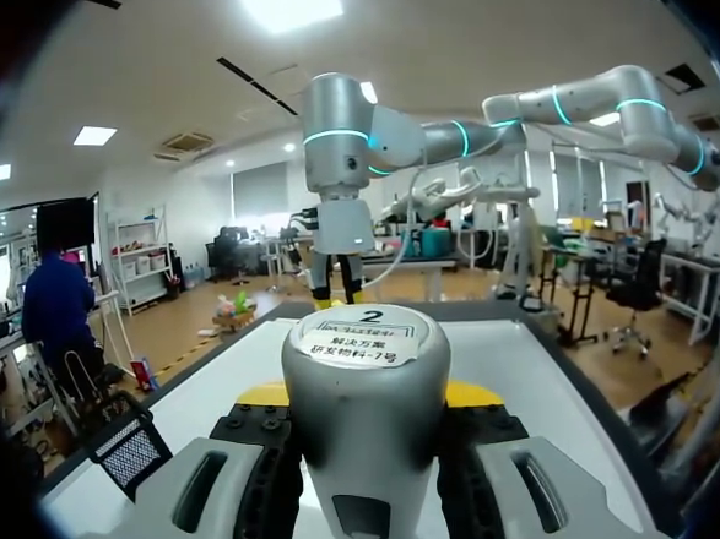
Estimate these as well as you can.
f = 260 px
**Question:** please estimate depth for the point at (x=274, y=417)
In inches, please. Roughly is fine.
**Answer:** Approximately 3 in.

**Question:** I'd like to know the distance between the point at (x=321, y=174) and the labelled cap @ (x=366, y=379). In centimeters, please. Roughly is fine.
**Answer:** Approximately 33 cm.

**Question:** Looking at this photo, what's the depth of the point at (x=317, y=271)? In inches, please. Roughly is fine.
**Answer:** Approximately 16 in.

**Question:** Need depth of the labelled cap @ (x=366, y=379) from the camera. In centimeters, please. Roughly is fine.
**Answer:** Approximately 6 cm.

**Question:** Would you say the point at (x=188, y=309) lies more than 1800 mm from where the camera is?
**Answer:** Yes.

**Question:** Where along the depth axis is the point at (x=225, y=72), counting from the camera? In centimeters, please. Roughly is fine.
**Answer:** Approximately 174 cm.

